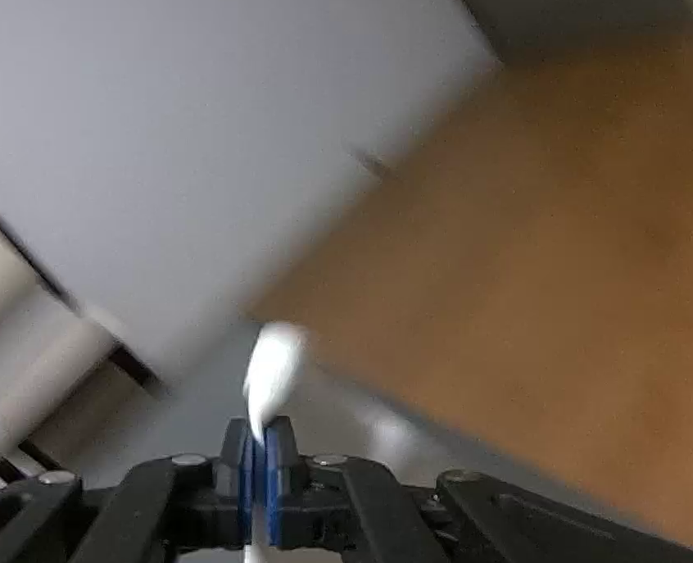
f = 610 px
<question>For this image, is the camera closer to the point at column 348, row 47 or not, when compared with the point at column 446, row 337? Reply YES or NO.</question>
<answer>NO</answer>
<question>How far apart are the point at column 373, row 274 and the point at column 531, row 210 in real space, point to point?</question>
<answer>Taking depth into account, the point at column 373, row 274 and the point at column 531, row 210 are 43 cm apart.</answer>
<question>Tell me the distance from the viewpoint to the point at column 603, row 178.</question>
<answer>The z-distance from the camera to the point at column 603, row 178 is 134 cm.</answer>
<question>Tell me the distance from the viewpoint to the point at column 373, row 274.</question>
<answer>The distance from the camera to the point at column 373, row 274 is 156 cm.</answer>
